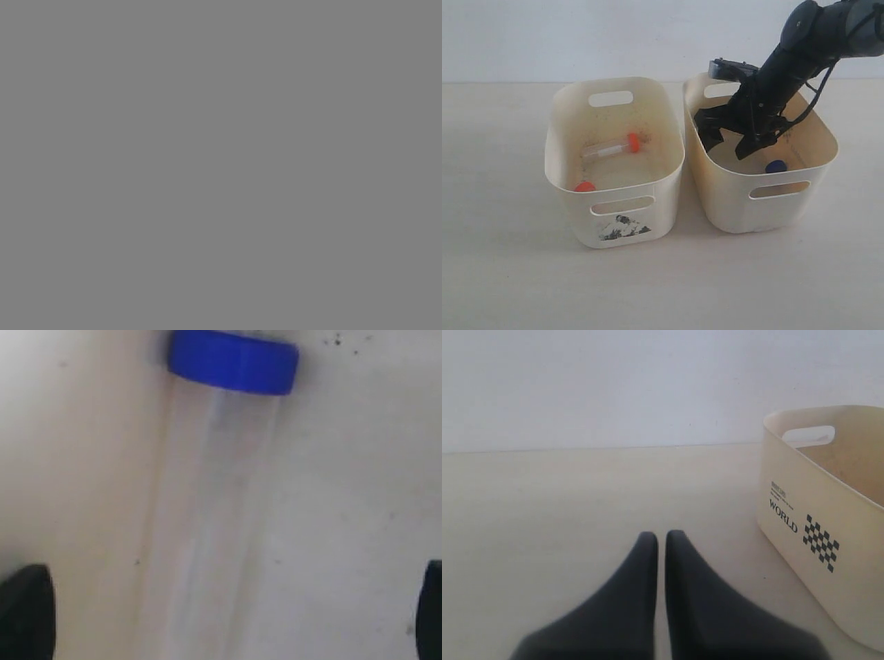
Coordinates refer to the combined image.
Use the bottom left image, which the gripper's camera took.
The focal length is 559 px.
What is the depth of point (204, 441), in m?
0.16
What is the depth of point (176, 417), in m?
0.16
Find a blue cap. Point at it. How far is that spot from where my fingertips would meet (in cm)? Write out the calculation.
Where the fingertips would meet: pixel (236, 602), depth ~ 12.0 cm
Blue cap: pixel (232, 360), depth ~ 13.1 cm
Forward = object depth - fingertip depth = 13.1 - 12.0 = 1.1 cm
Right of the fingertips ~ -0.1 cm
Down from the fingertips ~ -5.4 cm
Total distance = sqrt(forward**2 + right**2 + down**2) = sqrt(1.1**2 + (-0.1)**2 + (-5.4)**2) = 5.5 cm
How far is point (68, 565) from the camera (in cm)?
13.3
